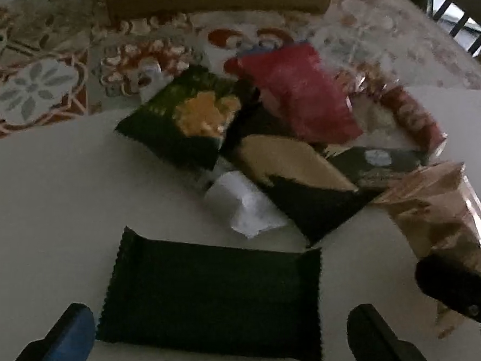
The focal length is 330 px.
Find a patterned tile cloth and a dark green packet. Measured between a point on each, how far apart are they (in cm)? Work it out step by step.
Patterned tile cloth: pixel (40, 59), depth ≈ 22.5 cm
Dark green packet: pixel (172, 295), depth ≈ 13.5 cm
Gap in the image plane ≈ 20.9 cm
Depth gap = 22.5 − 13.5 = 9.0 cm
Total distance = √(gap in the image plane² + depth gap²) = √(20.9² + 9.0²) = 22.8 cm
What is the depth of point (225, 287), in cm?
13.8
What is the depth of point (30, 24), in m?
0.260
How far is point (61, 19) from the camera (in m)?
0.263
